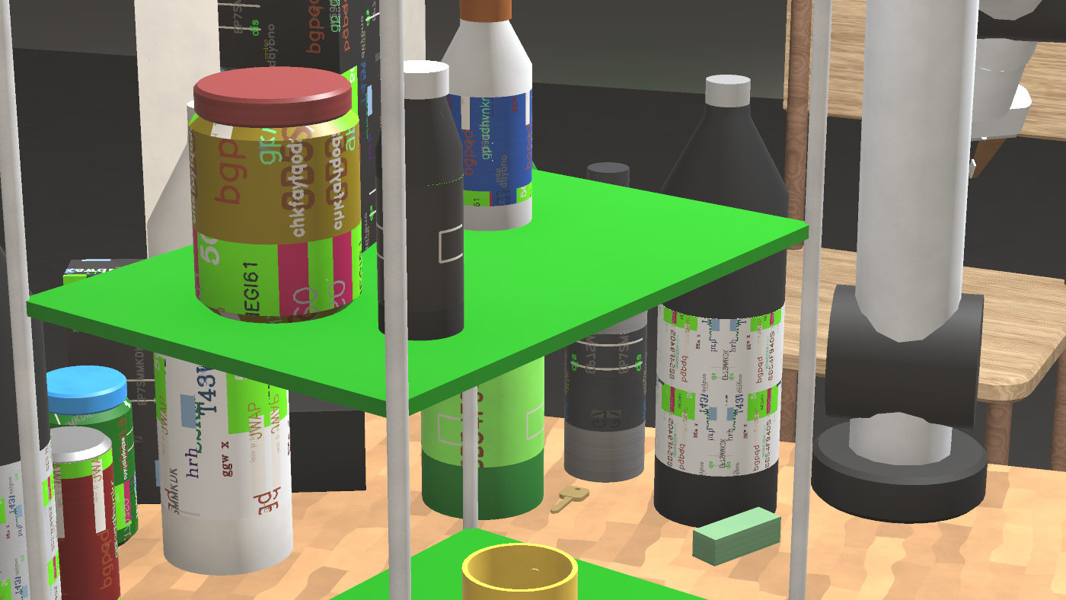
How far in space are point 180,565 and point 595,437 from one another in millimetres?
323

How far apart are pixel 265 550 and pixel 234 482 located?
0.057m

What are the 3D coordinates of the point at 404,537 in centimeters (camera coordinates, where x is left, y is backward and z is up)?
(6.0, -105.4, -11.1)

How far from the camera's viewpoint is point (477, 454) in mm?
1540

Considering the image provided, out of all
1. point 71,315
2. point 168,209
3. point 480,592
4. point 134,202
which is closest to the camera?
point 71,315

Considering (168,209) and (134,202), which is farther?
(134,202)

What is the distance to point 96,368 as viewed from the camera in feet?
5.060

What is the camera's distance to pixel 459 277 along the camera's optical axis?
1.127m

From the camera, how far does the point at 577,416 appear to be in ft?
5.405

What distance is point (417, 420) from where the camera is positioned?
1774 mm

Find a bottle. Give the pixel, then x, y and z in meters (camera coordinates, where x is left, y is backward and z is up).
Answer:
[492,116], at (0.023, -1.290, 0.105)

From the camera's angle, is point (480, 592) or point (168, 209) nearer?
point (480, 592)

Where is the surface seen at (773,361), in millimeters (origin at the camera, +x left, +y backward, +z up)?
(-166, -1554, -42)

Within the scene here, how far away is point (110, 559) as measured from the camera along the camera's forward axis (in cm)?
138.0

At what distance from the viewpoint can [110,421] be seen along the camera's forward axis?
59.29 inches

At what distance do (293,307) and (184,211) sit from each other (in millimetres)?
315

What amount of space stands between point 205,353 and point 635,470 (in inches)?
24.07

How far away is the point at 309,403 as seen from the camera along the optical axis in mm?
1628
